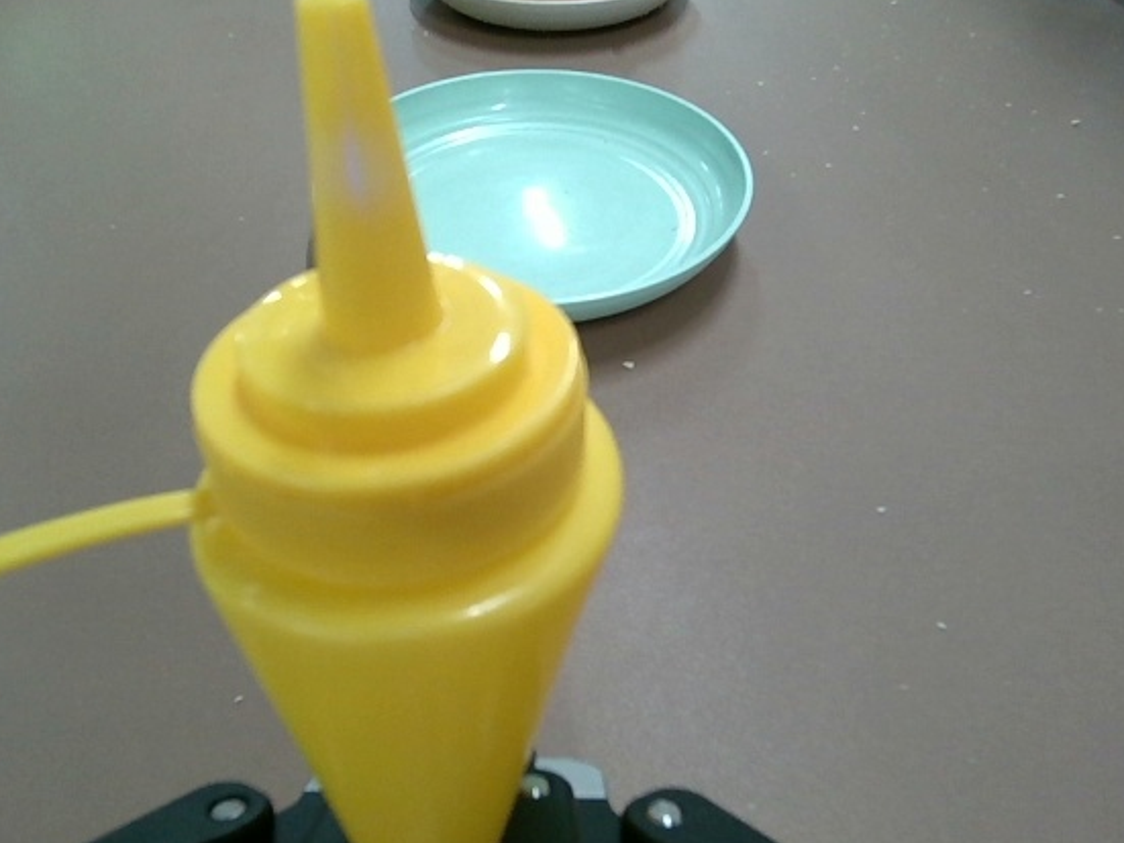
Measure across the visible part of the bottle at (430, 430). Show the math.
Actual size ≈ 4.2 cm
Edge pixels: (196, 562), (581, 347)
Size in pixels = √((581 − 196)² + (562 − 347)²) = 441 px
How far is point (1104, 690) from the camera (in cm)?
22.0
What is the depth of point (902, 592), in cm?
24.2
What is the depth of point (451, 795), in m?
0.089
